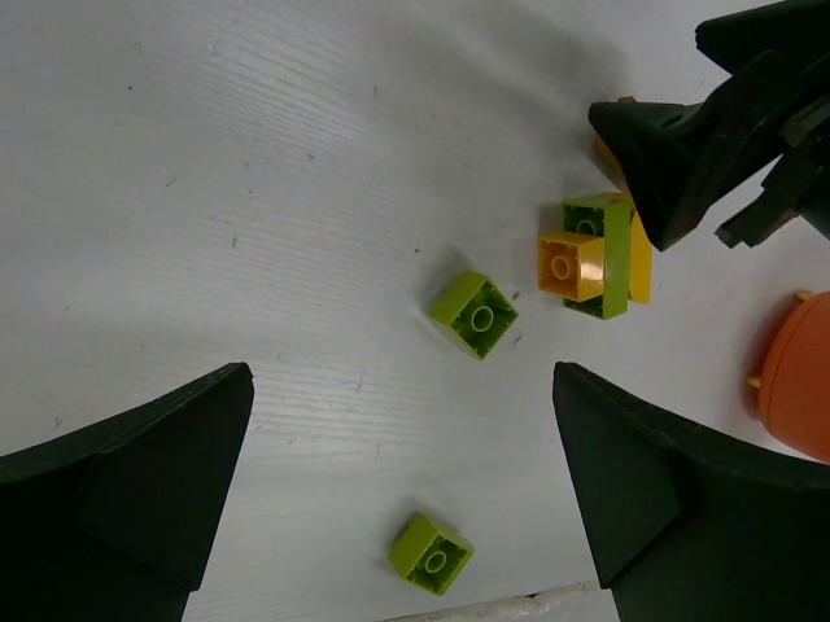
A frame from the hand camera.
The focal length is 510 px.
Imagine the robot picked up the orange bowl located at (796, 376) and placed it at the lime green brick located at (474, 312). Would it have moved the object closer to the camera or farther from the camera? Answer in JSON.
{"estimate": "closer"}
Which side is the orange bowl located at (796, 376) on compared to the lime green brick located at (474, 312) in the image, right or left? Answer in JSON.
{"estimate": "right"}
